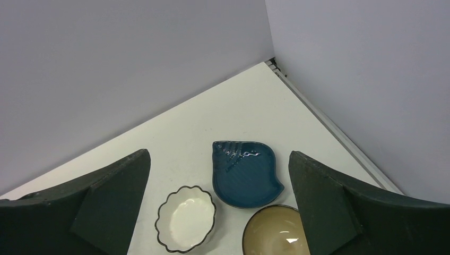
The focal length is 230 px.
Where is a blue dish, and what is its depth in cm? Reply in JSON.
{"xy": [247, 186], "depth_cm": 51.7}
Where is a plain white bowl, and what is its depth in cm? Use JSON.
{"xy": [186, 212], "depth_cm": 53.3}
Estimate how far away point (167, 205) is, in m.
0.531
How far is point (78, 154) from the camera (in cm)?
80.3
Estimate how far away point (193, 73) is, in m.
0.745
